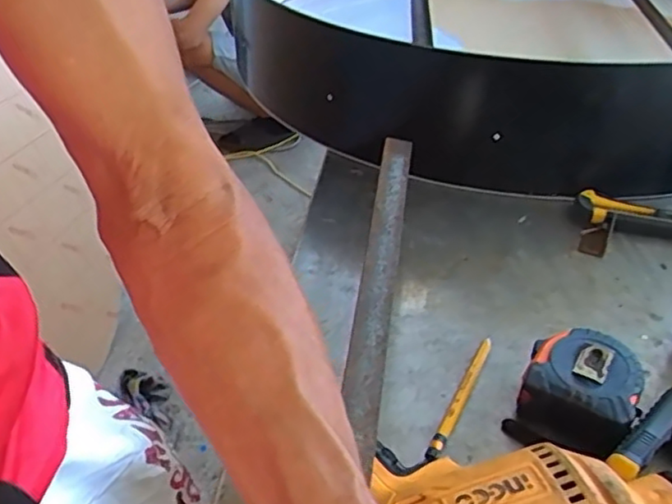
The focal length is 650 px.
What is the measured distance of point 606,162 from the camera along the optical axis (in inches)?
27.20

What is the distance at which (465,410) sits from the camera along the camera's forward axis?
50.2 cm

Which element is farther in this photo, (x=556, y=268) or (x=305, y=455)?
(x=556, y=268)

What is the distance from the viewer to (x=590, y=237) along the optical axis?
2.160ft

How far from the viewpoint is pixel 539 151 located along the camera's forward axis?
689 millimetres

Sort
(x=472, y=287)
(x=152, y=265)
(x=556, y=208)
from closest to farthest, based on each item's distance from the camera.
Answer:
(x=152, y=265) → (x=472, y=287) → (x=556, y=208)

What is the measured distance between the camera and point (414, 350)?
0.545 meters

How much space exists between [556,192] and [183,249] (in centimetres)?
53.2

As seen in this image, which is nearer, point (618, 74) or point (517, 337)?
point (517, 337)

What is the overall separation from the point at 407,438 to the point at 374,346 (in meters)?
0.091

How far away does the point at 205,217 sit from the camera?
294 millimetres

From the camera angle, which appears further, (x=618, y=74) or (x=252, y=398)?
(x=618, y=74)

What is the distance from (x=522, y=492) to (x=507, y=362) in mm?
176

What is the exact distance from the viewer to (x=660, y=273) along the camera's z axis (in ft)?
2.017

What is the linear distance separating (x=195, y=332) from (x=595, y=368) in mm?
310

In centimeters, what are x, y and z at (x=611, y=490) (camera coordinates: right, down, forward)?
(15.8, 13.7, 36.8)

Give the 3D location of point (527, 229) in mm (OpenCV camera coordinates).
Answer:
(201, -24, 677)

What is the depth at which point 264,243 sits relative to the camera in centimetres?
30.4

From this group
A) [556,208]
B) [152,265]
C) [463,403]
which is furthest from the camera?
[556,208]

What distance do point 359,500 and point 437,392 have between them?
9.79 inches

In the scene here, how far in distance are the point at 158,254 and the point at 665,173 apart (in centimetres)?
61.3

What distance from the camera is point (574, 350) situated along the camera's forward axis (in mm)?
486

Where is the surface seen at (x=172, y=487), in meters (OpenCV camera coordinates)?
(-0.131, 0.188, 0.520)
